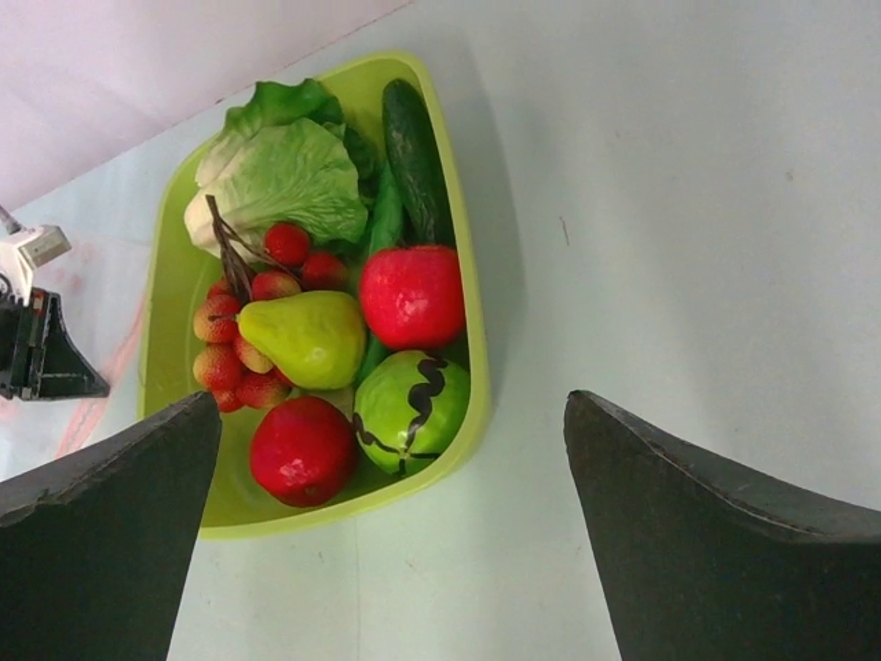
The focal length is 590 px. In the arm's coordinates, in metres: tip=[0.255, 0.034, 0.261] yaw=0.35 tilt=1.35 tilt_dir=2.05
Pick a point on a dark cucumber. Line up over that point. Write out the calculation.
Dark cucumber: pixel (410, 141)
Spot straight below the gripper: (598, 517)
Gap right in the image ≈ -0.089 m
Gap up in the image ≈ 0.274 m
Image right, in the arm's axes = (cos(yaw), sin(yaw)) = (cos(0.35), sin(0.35)) = (0.939, 0.343)
Image up, in the arm's axes = (-sin(yaw), cos(yaw)) = (-0.343, 0.939)
Move = gap right × image right + gap up × image up = -0.089 × (0.939, 0.343) + 0.274 × (-0.343, 0.939) = (-0.178, 0.227) m
Target = tip + move = (0.255, 0.034) + (-0.178, 0.227) = (0.077, 0.261) m
Distance to move = √((-0.178)² + 0.227²) = 0.288 m
Lined up before moving (within 0.02 m)? 0.288 ≥ 0.02, so no
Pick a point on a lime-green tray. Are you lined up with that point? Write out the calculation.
Lime-green tray: pixel (175, 278)
Spot straight below the gripper: (598, 517)
Gap right in the image ≈ -0.317 m
Gap up in the image ≈ 0.213 m
Image right, in the arm's axes = (cos(yaw), sin(yaw)) = (cos(0.35), sin(0.35)) = (0.939, 0.343)
Image up, in the arm's axes = (-sin(yaw), cos(yaw)) = (-0.343, 0.939)
Move = gap right × image right + gap up × image up = -0.317 × (0.939, 0.343) + 0.213 × (-0.343, 0.939) = (-0.371, 0.091) m
Target = tip + move = (0.255, 0.034) + (-0.371, 0.091) = (-0.116, 0.125) m
Distance to move = √((-0.371)² + 0.091²) = 0.382 m
Lined up (within 0.02 m)? 0.382 ≥ 0.02, so no
